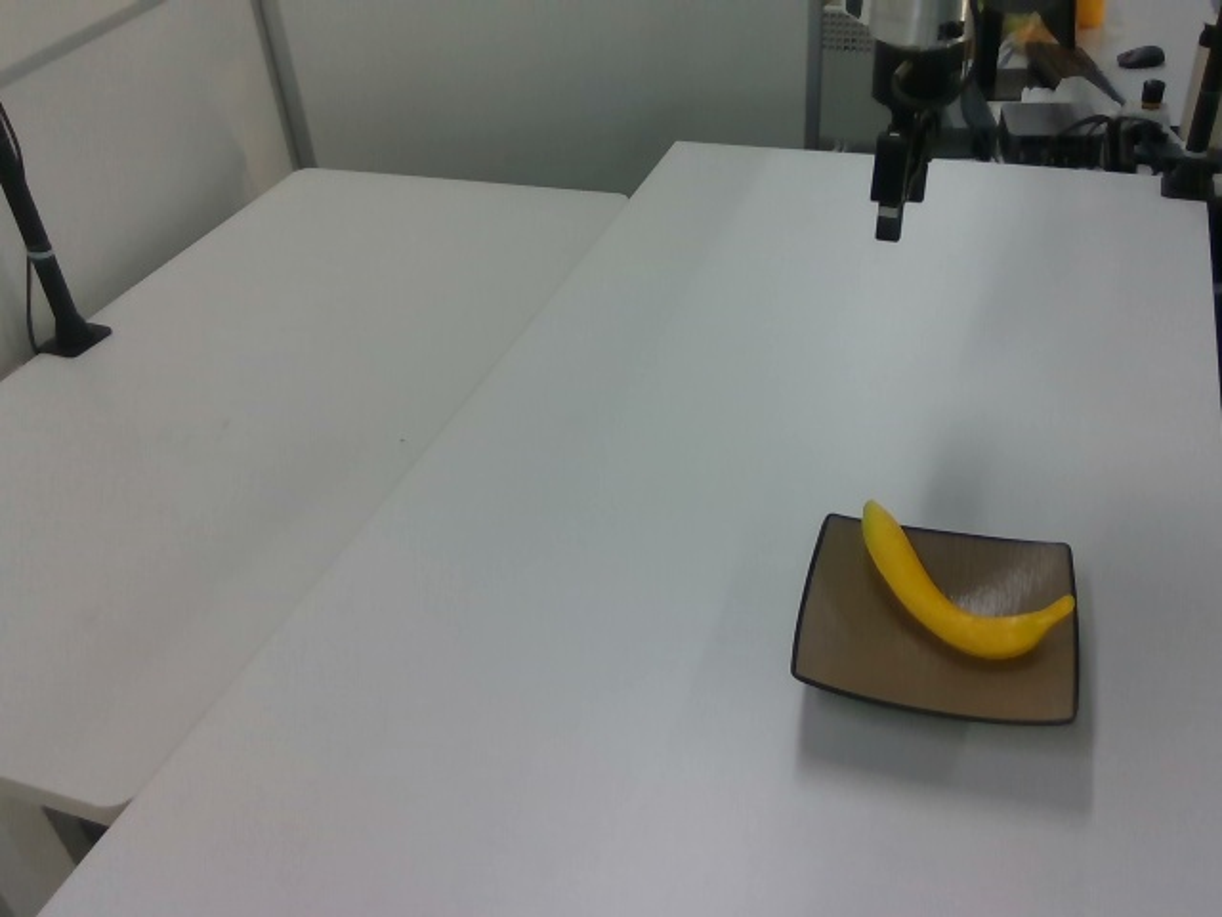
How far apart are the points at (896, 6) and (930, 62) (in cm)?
5.5
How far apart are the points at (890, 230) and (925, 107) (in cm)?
10.9
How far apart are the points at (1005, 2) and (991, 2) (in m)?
0.01
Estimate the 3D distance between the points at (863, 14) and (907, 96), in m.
0.08
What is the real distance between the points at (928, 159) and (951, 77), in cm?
11.6
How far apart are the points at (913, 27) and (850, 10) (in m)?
0.10
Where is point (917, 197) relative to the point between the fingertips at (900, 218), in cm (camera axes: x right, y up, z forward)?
2.3, 2.6, 2.7
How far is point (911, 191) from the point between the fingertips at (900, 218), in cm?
4.5
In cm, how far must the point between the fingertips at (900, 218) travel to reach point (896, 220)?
5.4
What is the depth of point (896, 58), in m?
0.98
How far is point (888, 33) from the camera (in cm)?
96.9
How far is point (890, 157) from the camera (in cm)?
99.6
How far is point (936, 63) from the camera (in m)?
0.97
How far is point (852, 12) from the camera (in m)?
1.03
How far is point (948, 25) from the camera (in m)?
0.95
